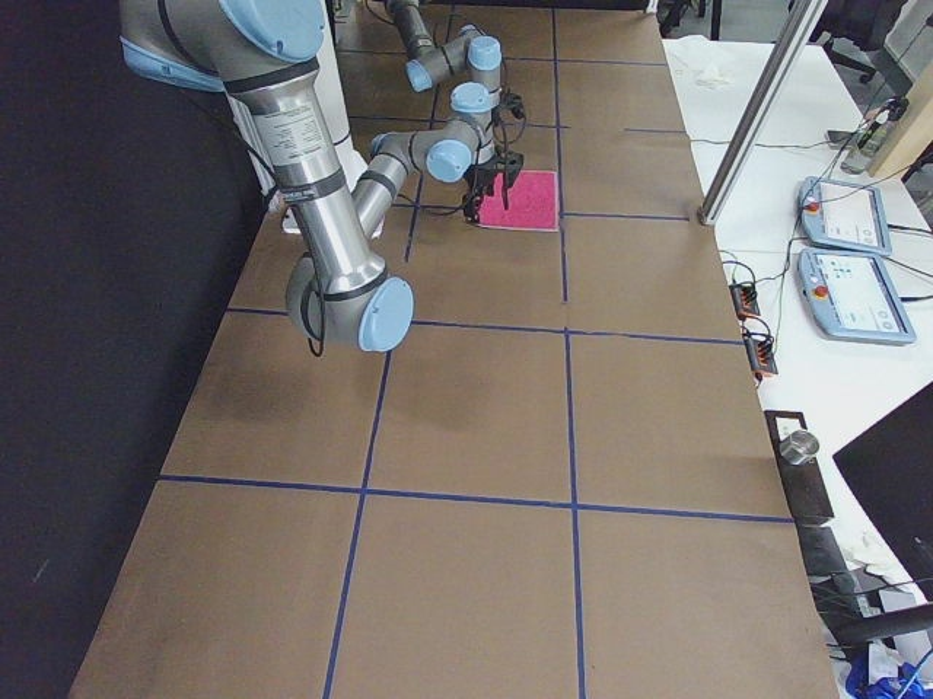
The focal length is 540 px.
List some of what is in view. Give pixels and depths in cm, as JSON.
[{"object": "black office chair", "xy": [863, 25], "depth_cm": 297.8}, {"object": "black monitor", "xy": [888, 466], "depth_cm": 88.5}, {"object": "steel metal cup", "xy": [799, 446], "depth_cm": 109.3}, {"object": "aluminium profile post", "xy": [783, 66], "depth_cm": 107.9}]
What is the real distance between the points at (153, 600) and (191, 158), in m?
0.902
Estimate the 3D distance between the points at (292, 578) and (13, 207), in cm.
70.5
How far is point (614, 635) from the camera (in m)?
0.887
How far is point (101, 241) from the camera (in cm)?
92.7
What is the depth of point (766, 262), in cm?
151.0
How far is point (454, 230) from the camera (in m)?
1.434
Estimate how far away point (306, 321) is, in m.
0.853
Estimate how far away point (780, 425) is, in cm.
114.0
